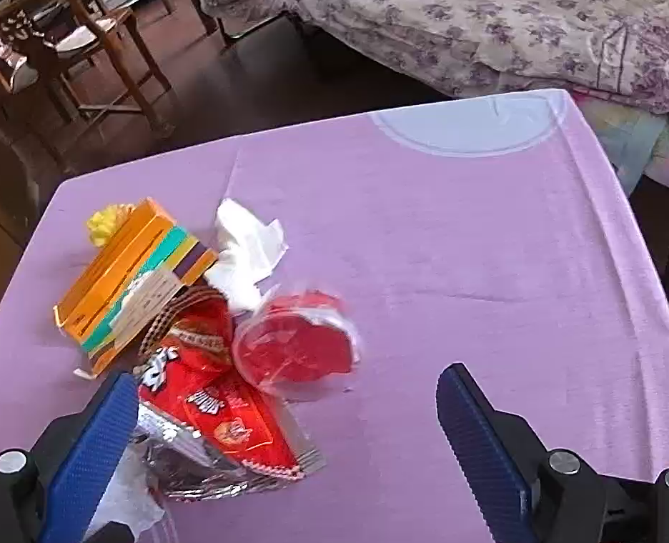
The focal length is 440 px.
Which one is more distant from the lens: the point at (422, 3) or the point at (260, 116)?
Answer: Looks like the point at (260, 116).
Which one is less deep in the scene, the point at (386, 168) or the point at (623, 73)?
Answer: The point at (386, 168) is nearer the lens.
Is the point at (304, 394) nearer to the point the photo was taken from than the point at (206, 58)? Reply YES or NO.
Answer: YES
